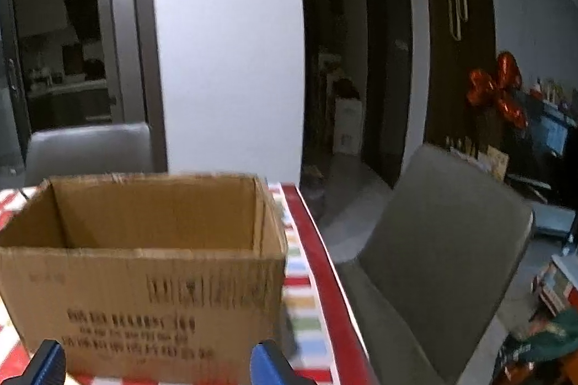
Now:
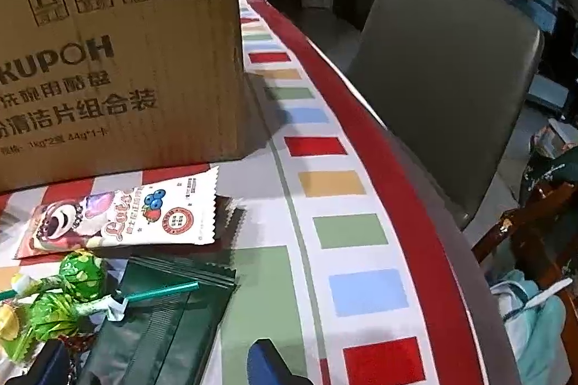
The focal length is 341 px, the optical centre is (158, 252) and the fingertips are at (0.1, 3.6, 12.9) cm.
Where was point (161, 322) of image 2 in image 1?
out of view
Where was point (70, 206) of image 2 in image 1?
out of view
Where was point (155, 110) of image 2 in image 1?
[211, 361]
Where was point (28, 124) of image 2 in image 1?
[124, 348]
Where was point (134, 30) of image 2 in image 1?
[211, 320]
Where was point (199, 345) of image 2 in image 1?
out of view
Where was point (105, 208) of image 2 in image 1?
out of view
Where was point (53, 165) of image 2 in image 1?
[130, 369]
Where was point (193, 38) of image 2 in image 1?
[246, 330]
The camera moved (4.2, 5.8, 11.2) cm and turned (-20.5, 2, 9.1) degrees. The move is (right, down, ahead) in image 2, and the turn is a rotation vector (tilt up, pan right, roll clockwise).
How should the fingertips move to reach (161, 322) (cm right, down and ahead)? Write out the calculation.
In image 1: out of view, so can't triangulate
Depth ≈ 14.0 cm
Right of the camera = (x - centre x) * depth / focal length = (161 - 158) * 14.0 / 341 = 0.1 cm
Down from the camera = (y - centre y) * depth / focal length = (322 - 252) * 14.0 / 341 = 2.9 cm
From the fingertips = (right, down, depth) - fingertips = (0.1, 2.9, 14.0) - (0.1, 3.6, 12.9) = (0.0, -0.7, 1.1) cm
Between the fingers? maybe
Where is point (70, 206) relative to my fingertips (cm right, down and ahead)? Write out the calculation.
In image 1: out of view, so can't triangulate
Depth ≈ 18.3 cm
Right of the camera ≈ -4.9 cm
Down from the camera ≈ -2.6 cm
From the fingertips = (right, down, depth) - fingertips = (-4.9, -2.6, 18.3) - (0.1, 3.6, 12.9) = (-5.0, -6.2, 5.4) cm
Between the fingers? no
